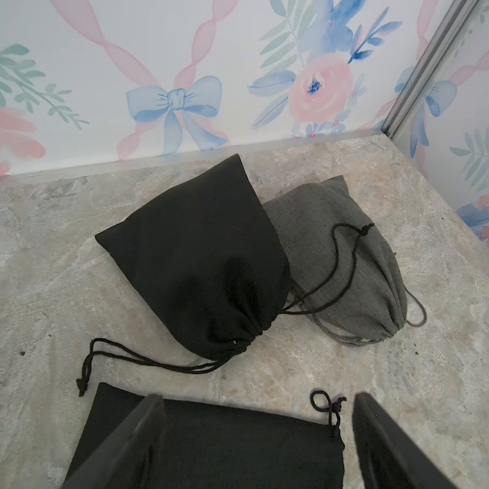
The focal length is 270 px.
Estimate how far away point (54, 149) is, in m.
0.393
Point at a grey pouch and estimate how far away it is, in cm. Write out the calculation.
Location: (370, 311)
Endpoints: (294, 291), (385, 240)
Size in the image = √((385 − 294)² + (291 − 240)²) = 104 px
Real size ≈ 13.4 cm
Depth = focal length × real size ÷ size in the image = 270 × 13.4 ÷ 104 = 34.8 cm
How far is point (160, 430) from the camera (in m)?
0.087
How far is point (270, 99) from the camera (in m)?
0.479
